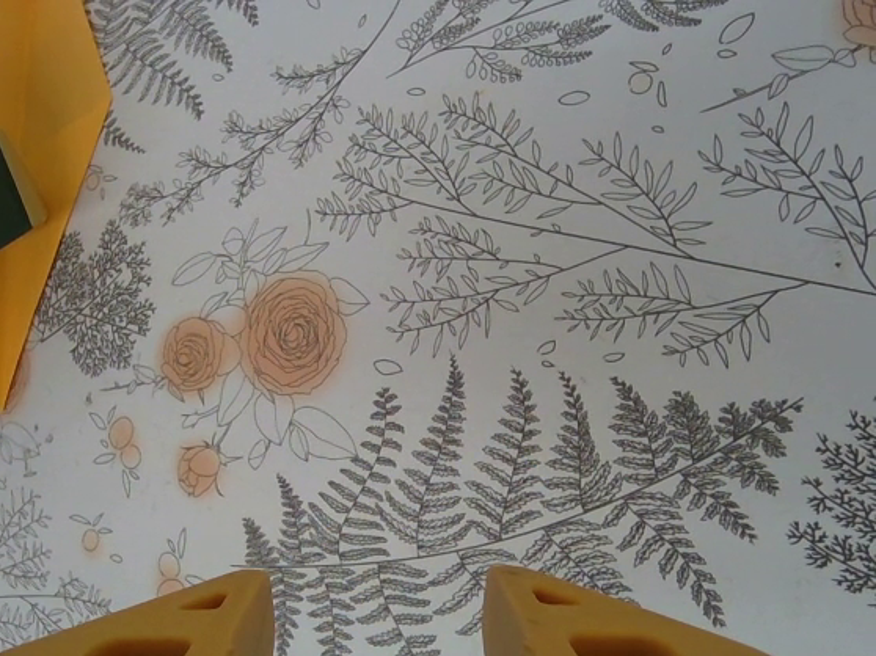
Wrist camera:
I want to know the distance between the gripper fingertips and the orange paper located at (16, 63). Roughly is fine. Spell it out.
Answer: Two hundred eighty-one millimetres.
